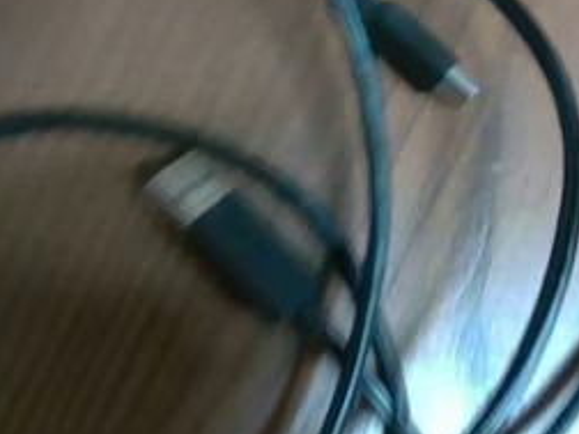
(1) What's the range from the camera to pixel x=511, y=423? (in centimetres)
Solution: 16.7 centimetres.
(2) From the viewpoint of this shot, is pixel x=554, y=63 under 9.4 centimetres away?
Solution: Nope.
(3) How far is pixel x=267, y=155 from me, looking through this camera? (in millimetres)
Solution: 166 millimetres.
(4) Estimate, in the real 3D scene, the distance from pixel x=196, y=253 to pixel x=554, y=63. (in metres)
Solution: 0.092 metres.
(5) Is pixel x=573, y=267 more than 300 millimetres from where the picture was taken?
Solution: Nope.
